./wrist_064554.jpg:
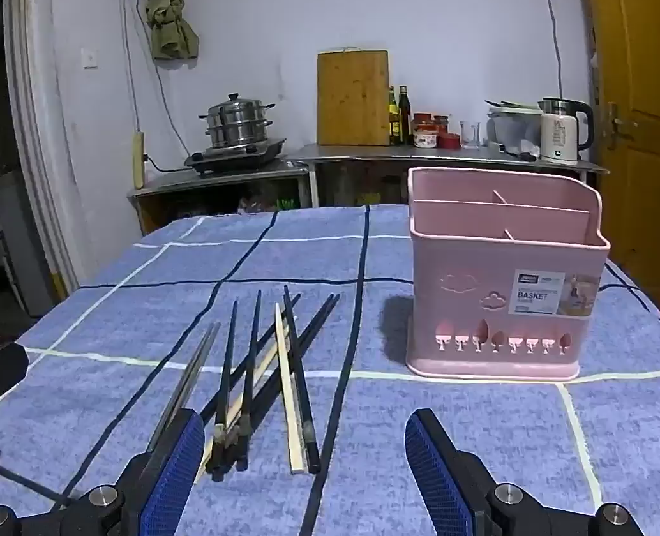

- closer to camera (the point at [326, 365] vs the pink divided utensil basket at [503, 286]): the pink divided utensil basket at [503, 286]
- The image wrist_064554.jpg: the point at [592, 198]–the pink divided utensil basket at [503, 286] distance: 11.1 centimeters
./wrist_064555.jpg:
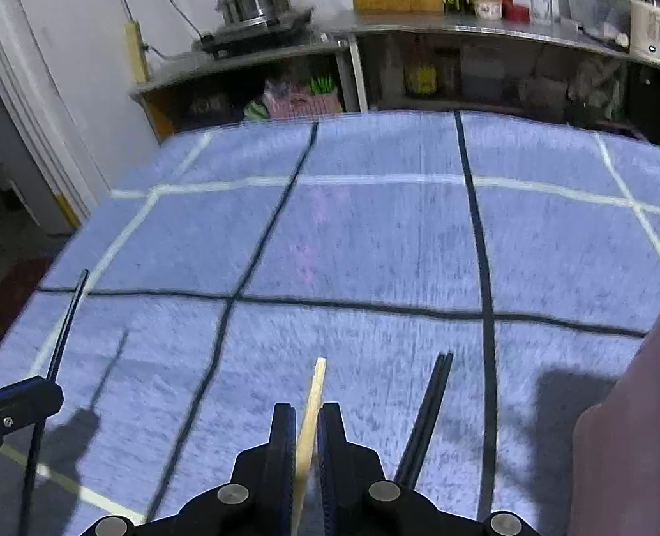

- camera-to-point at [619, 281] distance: 22.4 centimeters
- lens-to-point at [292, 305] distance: 25.2 centimeters
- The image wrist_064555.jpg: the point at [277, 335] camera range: 23.7 centimeters
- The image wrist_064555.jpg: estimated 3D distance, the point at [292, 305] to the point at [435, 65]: 130.2 centimeters
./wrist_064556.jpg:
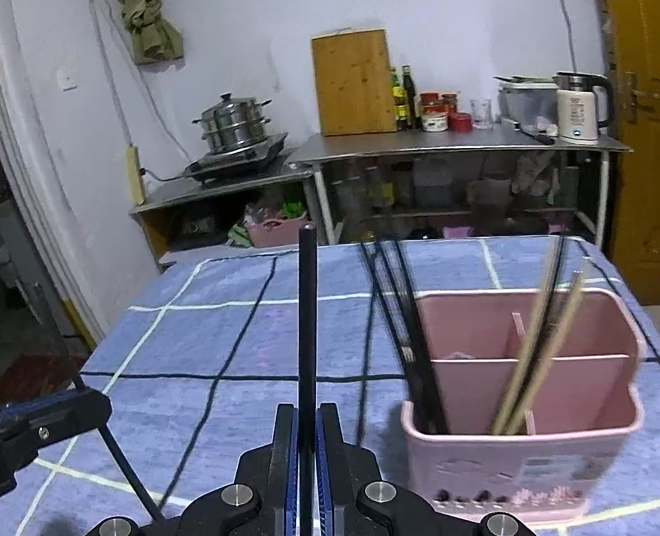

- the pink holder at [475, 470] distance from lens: 19.7 centimeters
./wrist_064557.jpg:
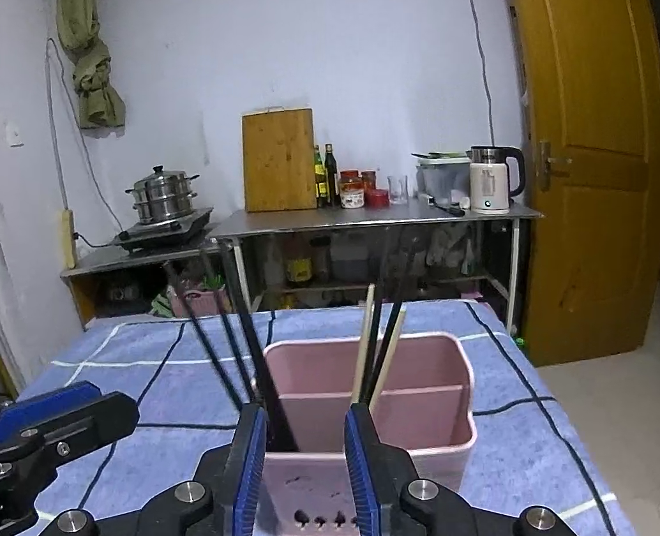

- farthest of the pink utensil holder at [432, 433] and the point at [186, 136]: the point at [186, 136]
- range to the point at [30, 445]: 8.3 centimeters
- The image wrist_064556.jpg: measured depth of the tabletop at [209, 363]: 44.6 centimeters
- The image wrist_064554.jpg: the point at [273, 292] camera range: 42.9 centimeters
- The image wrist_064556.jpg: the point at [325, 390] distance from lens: 37.7 centimeters
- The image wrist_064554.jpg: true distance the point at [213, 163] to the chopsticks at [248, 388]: 127.4 centimeters
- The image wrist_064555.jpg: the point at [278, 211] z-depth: 33.5 centimeters
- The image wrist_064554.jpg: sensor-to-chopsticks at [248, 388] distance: 28.1 centimeters
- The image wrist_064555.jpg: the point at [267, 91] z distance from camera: 116.0 centimeters
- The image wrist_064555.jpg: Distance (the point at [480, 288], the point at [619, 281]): 11.2 centimeters
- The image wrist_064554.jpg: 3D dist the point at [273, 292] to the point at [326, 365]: 14.6 centimeters
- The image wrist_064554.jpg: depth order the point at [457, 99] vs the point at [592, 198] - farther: the point at [457, 99]
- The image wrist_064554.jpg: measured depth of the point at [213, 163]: 139.7 centimeters
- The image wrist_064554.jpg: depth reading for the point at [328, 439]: 23.1 centimeters
